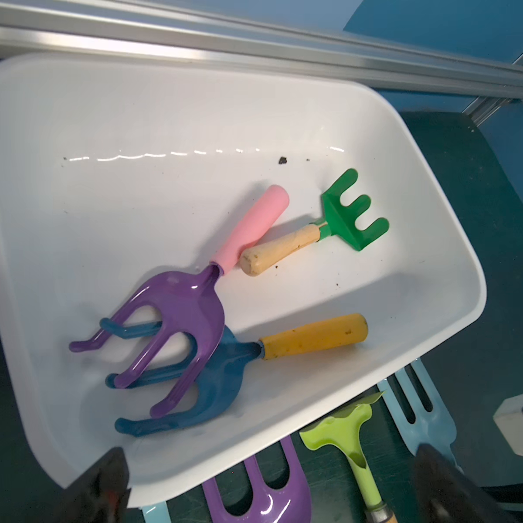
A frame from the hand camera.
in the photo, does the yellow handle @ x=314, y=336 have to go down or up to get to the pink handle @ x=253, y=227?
Up
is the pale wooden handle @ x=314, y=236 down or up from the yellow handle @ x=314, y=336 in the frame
Up
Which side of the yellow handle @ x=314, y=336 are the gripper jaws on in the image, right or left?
Left
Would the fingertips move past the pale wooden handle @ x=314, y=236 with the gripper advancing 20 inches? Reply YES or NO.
YES
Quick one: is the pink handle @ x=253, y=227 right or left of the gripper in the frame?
Left
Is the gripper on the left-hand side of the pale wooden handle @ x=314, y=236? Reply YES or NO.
YES
